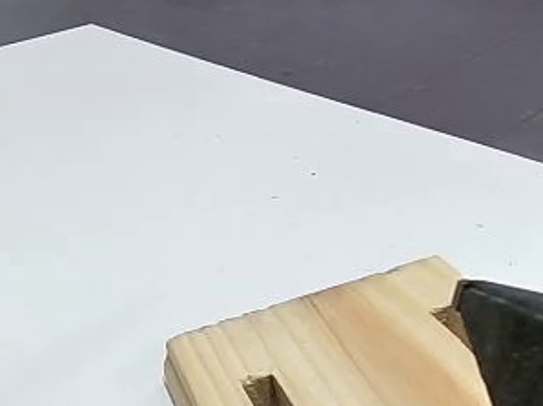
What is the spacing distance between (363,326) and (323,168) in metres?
0.190

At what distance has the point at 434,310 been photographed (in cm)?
23.3

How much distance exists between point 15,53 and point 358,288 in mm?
533

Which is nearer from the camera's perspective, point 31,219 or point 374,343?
point 374,343

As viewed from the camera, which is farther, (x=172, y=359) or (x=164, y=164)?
(x=164, y=164)

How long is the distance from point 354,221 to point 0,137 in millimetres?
286

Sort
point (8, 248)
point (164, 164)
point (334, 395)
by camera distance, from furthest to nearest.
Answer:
point (164, 164)
point (8, 248)
point (334, 395)

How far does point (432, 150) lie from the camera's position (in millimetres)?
423

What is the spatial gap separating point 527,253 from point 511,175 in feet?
0.298

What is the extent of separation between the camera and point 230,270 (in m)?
0.294

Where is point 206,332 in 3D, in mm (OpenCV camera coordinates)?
(-25, 51, 213)

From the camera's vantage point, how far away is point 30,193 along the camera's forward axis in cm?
35.2

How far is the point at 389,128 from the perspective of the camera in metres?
0.457

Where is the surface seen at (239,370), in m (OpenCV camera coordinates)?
(-0.011, 0.061, 0.197)

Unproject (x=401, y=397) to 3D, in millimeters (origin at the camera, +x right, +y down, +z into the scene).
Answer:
(44, 67, 191)

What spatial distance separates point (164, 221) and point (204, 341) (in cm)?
13.5

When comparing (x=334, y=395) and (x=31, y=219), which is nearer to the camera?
(x=334, y=395)

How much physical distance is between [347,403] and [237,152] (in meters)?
0.255

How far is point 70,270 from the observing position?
0.939ft

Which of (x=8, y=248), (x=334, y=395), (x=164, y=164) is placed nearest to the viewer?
(x=334, y=395)

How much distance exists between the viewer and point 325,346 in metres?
0.209

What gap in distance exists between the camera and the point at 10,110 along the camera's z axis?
46.9cm

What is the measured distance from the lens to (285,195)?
1.188 feet
